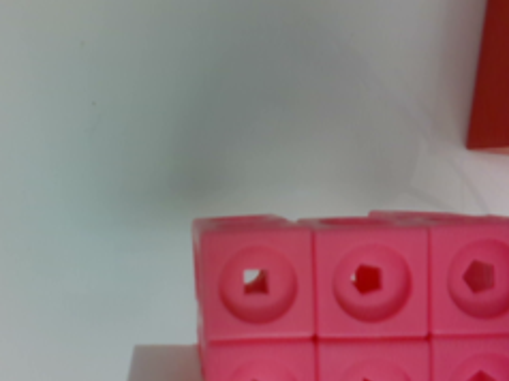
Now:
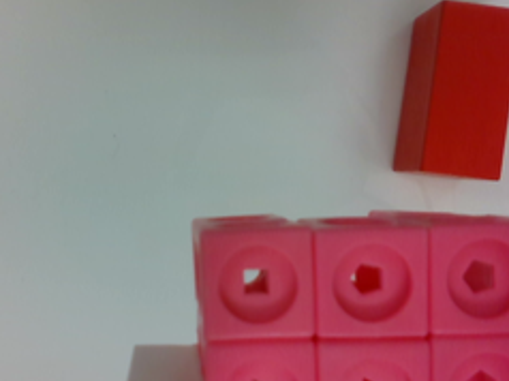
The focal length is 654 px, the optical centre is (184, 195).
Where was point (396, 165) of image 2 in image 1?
[471, 142]
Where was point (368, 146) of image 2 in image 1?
[434, 116]
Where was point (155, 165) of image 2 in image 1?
[149, 142]
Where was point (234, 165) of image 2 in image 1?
[254, 142]
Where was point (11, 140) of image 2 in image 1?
out of view
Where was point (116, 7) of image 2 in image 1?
out of view
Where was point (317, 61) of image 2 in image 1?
[366, 1]
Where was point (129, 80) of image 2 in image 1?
[114, 27]
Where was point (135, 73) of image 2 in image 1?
[123, 18]
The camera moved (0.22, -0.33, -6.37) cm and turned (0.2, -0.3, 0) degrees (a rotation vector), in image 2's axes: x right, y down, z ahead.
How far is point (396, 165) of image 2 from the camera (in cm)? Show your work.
Match in image 1: (471, 142)
Lens distortion: small
Corrected for the turn = (471, 142) rotated by (-0.2, 0.3, 0) degrees = (475, 144)
Shift in x = 475 - 396 = 79 px
Pixels from centre = 475 - 184 = 291 px
Depth = (focal length × move right - pixels from centre × move ahead) / shift = (654 × 0.22 - 291 × (-6.37)) / 79 = (143.88 - (-1853.67)) / 79 = 1997.55 / 79 = 25.3 cm
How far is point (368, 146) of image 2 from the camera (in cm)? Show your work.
Match in image 1: (434, 116)
Lens distortion: small
Corrected for the turn = (434, 116) rotated by (-0.2, 0.3, 0) degrees = (438, 118)
Shift in x = 438 - 368 = 70 px
Pixels from centre = 438 - 184 = 254 px
Depth = (focal length × move right - pixels from centre × move ahead) / shift = (654 × 0.22 - 254 × (-6.37)) / 70 = (143.88 - (-1617.98)) / 70 = 1761.86 / 70 = 25.2 cm
